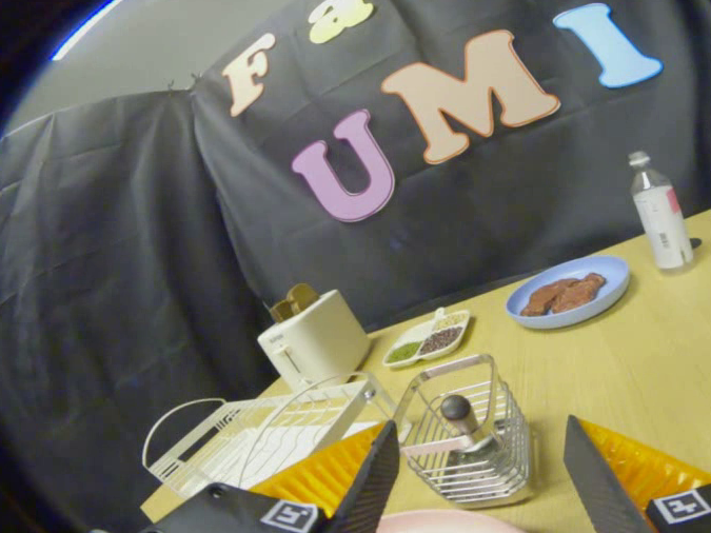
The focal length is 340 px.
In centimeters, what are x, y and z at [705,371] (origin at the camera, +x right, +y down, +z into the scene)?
(27.1, 9.7, 15.6)

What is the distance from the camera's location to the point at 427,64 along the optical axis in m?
0.74

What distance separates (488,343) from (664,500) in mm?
452

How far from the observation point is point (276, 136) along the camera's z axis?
3.443 feet

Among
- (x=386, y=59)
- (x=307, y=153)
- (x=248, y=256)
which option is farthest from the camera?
(x=248, y=256)

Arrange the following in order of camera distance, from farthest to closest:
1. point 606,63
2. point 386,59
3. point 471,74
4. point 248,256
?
point 248,256, point 386,59, point 471,74, point 606,63

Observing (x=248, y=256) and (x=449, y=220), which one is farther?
(x=248, y=256)

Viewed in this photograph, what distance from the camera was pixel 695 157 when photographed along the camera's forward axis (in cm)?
42.7

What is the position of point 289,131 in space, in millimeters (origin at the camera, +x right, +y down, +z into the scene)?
(-246, -481, 1018)

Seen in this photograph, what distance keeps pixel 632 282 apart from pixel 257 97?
125.5 cm

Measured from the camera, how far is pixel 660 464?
58mm

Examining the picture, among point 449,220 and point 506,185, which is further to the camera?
point 449,220

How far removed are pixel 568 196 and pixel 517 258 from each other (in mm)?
216

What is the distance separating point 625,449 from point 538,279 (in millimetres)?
519

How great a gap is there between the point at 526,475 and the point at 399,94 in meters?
0.93

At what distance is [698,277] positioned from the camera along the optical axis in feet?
0.91

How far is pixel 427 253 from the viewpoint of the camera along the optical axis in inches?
35.27

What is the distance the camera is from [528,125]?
25.95 inches

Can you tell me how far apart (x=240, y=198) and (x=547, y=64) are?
3.396 ft

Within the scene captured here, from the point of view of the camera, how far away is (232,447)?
0.56 metres

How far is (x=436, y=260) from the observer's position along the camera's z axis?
88.7 cm

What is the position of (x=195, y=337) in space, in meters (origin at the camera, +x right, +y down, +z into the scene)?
(-0.520, 0.225, 0.976)

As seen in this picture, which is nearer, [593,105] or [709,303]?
[709,303]
